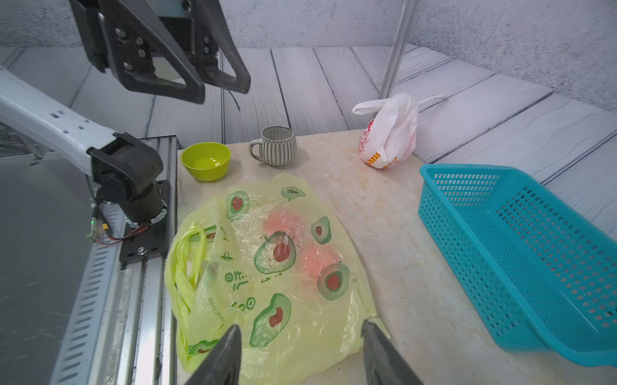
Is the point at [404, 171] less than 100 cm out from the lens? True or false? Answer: true
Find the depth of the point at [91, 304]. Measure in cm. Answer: About 31.0 cm from the camera.
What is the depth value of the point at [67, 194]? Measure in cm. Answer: The point at [67, 194] sits about 43.7 cm away.
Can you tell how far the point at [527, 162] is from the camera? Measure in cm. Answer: 46.3 cm, roughly.
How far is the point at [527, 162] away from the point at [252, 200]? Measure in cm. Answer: roughly 58.1 cm
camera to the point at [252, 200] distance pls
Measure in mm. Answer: Close to 346 mm.
